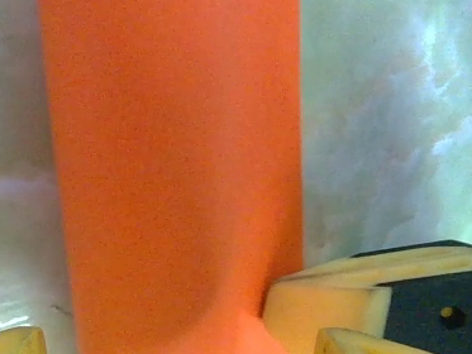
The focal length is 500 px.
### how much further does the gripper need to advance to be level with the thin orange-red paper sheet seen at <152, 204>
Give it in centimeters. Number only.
2.1

